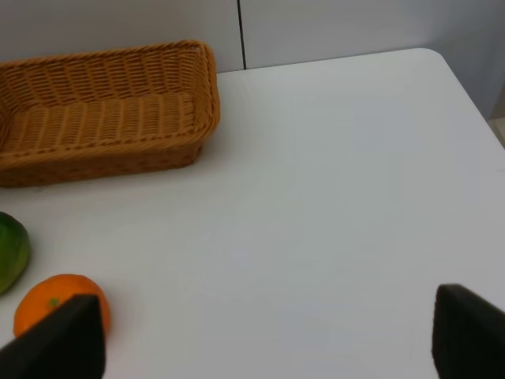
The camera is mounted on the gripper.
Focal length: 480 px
Query: How far must I push the gripper forward so the fingertips line up with the orange-tan basket located at (111, 154)?
[a] 29.2 inches [b] 10.2 inches [c] 14.5 inches [d] 20.5 inches
Result: c
Query: hmm, the orange-tan basket located at (111, 154)... left of my hand or right?
[a] left [b] right
Result: a
